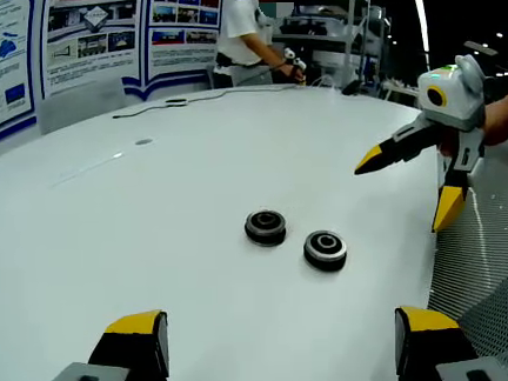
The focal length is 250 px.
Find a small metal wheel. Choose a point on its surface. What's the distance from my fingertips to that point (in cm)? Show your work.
Where the fingertips would meet: pixel (286, 314), depth ≈ 11.6 cm
Small metal wheel: pixel (325, 249), depth ≈ 22.9 cm
Forward = object depth − fingertip depth = 22.9 − 11.6 = 11.3 cm
Right of the fingertips ≈ 4.0 cm
Down from the fingertips ≈ -0.9 cm
Total distance = √(forward² + right² + down²) = √(11.3² + 4.0² + (-0.9)²) = 12.0 cm
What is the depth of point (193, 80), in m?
2.37
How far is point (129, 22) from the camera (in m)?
1.49
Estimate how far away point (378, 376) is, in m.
0.14
